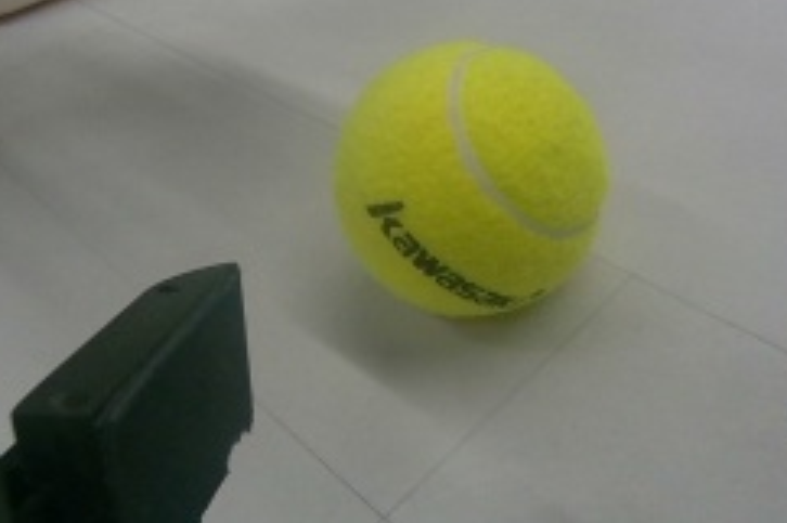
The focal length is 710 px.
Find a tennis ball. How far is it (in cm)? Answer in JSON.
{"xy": [469, 164], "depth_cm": 14.6}
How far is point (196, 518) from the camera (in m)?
0.080
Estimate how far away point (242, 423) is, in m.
0.094
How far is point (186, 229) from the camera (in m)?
0.229
